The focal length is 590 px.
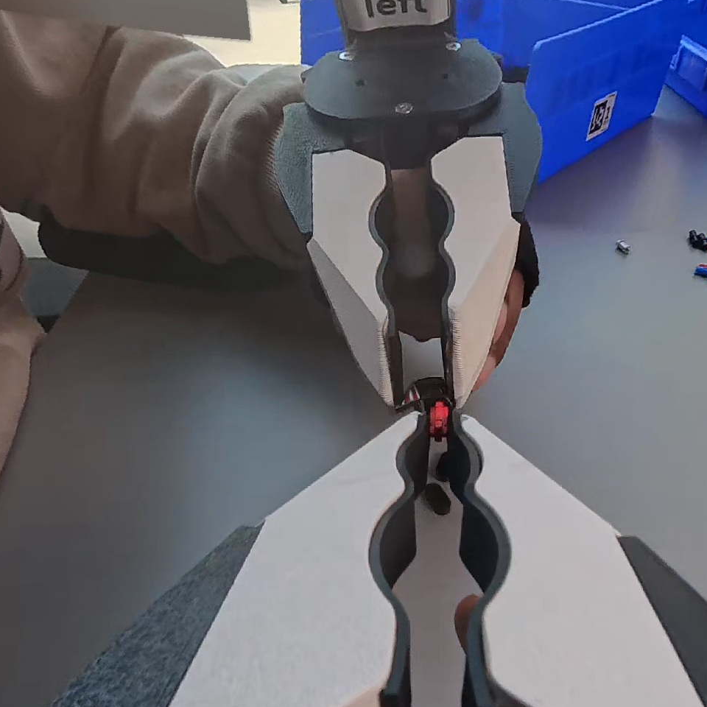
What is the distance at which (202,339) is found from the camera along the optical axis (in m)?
0.35

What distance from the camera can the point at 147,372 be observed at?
0.33 m

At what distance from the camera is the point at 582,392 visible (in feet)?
0.95

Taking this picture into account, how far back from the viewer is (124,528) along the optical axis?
0.810 ft

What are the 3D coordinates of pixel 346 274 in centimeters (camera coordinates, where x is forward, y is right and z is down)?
(18.8, 0.1, -2.0)

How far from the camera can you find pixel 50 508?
260 millimetres

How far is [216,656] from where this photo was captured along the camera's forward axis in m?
0.07

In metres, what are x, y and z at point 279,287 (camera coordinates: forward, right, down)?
(0.390, -0.039, -0.033)

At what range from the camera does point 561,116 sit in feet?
1.53

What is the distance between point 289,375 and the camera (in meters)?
0.32

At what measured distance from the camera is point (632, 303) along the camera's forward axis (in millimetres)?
349

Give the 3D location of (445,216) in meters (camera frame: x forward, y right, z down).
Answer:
(0.207, 0.034, -0.042)

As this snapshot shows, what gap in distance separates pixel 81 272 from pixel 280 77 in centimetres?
18.7
